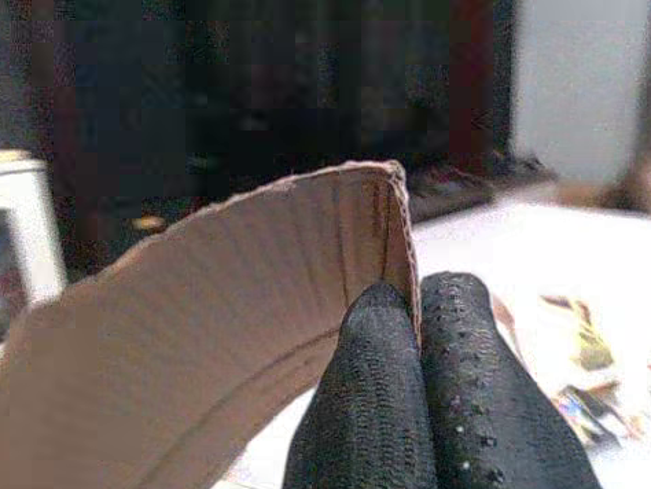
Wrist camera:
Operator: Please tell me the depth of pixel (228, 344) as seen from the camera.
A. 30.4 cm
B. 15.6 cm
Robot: B
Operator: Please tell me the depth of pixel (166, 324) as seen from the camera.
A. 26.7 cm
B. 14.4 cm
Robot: B
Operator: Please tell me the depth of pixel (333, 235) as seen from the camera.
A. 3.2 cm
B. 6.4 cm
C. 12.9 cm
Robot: C
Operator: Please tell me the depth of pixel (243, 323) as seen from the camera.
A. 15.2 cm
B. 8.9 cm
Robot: A
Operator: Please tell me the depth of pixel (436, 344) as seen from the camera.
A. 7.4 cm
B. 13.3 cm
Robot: A
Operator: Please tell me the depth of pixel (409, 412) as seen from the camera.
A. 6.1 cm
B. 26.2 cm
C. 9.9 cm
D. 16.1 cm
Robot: A
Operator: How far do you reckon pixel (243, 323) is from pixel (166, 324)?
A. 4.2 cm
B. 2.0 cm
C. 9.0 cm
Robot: B
